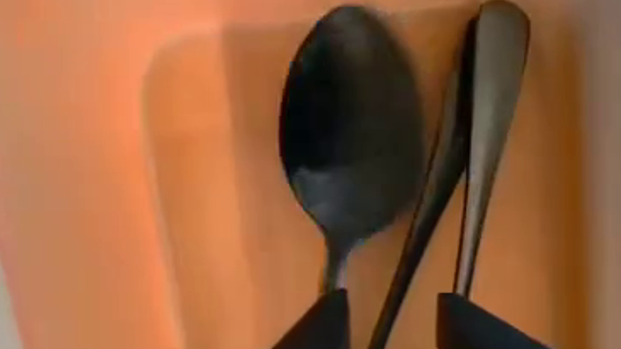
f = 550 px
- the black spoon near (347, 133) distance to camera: 5.2 in
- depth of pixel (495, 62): 5.7 in
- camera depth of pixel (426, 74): 5.9 in
